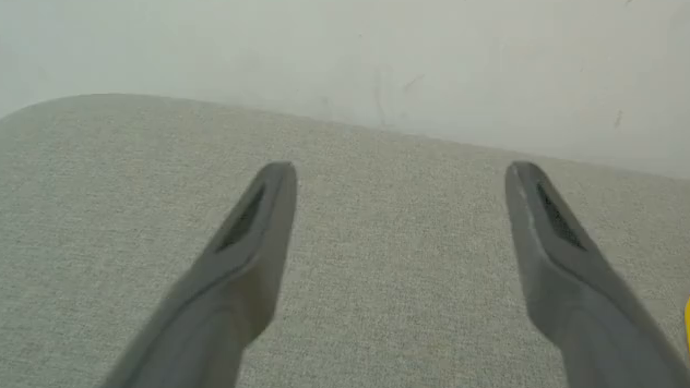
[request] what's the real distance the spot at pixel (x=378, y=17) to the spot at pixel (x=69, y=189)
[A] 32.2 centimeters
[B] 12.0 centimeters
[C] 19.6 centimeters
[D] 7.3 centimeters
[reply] [A] 32.2 centimeters
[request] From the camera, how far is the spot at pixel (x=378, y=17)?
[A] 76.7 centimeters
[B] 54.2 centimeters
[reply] [B] 54.2 centimeters
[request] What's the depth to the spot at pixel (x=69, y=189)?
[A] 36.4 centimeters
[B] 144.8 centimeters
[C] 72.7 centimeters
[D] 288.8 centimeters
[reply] [A] 36.4 centimeters
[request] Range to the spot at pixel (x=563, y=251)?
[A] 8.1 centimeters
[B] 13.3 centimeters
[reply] [A] 8.1 centimeters
